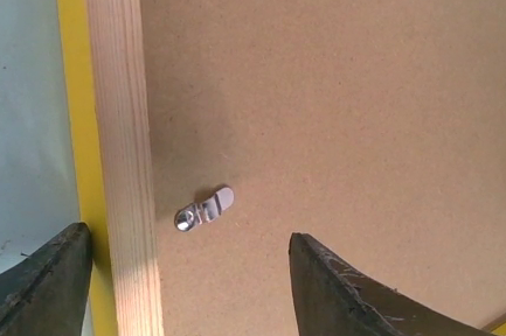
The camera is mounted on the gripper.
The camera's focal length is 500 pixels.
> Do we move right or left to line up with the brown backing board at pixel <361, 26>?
right
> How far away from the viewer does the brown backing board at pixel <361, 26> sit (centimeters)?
20.1
